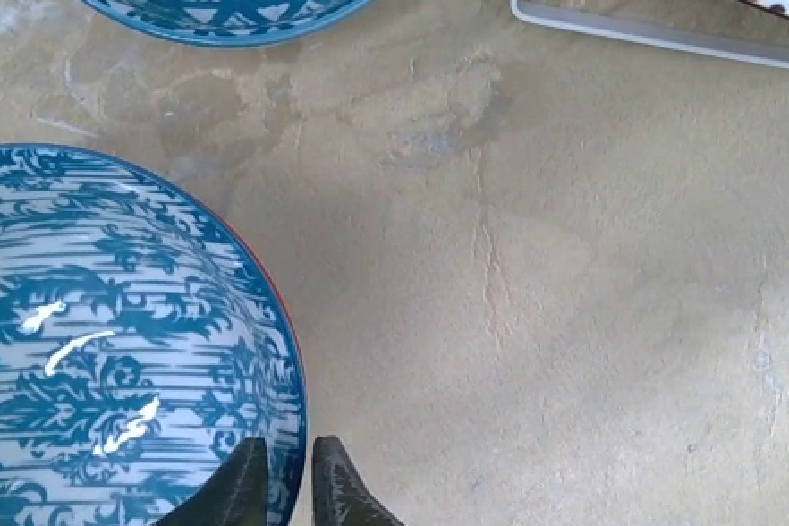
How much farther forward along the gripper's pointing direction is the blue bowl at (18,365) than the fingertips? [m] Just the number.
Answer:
0.030
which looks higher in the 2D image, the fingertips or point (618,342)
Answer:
point (618,342)
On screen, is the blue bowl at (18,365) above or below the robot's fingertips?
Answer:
above
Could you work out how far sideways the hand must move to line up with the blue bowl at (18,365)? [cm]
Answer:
6.9 left
